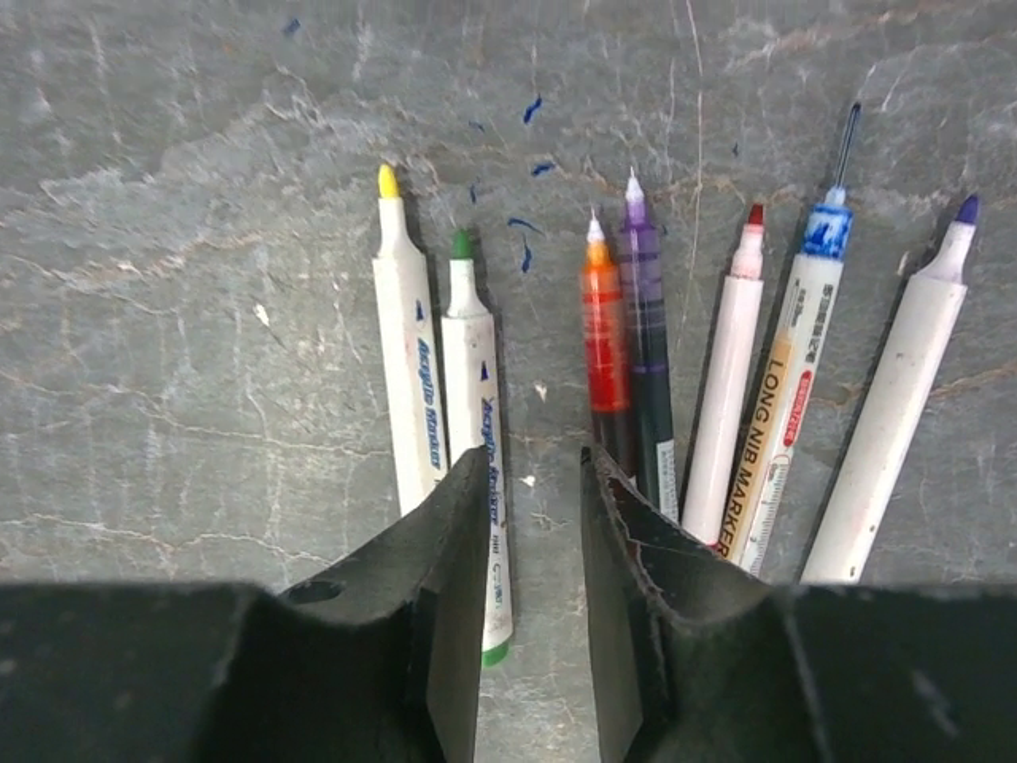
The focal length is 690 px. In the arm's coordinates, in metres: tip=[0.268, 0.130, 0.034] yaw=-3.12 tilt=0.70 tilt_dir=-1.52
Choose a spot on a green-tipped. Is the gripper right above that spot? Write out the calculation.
Green-tipped: at (460, 237)
Spot straight below the gripper: (539, 429)
Error right in the picture ≈ -0.019 m
Error up in the picture ≈ 0.047 m
Picture right, in the arm's axes = (cos(yaw), sin(yaw)) = (cos(-3.12), sin(-3.12)) = (-1.000, -0.022)
Picture up, in the arm's axes = (-sin(yaw), cos(yaw)) = (0.022, -1.000)
Move = error right · picture right + error up · picture up = -0.019 · (-1.000, -0.022) + 0.047 · (0.022, -1.000) = (0.020, -0.047) m
New position = tip + move = (0.268, 0.130) + (0.020, -0.047) = (0.288, 0.083) m
Distance to move = √(0.020² + (-0.047)²) = 0.051 m
Lined up (within 0.02 m)? 0.051 ≥ 0.02, so no
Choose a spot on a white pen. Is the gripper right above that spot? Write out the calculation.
White pen: at (931, 298)
Spot straight below the gripper: (539, 429)
Error right in the picture ≈ 0.092 m
Error up in the picture ≈ 0.034 m
Picture right, in the arm's axes = (cos(yaw), sin(yaw)) = (cos(-3.12), sin(-3.12)) = (-1.000, -0.022)
Picture up, in the arm's axes = (-sin(yaw), cos(yaw)) = (0.022, -1.000)
Move = error right · picture right + error up · picture up = 0.092 · (-1.000, -0.022) + 0.034 · (0.022, -1.000) = (-0.091, -0.036) m
New position = tip + move = (0.268, 0.130) + (-0.091, -0.036) = (0.177, 0.094) m
Distance to move = √((-0.091)² + (-0.036)²) = 0.098 m
Lined up (within 0.02 m)? 0.098 ≥ 0.02, so no
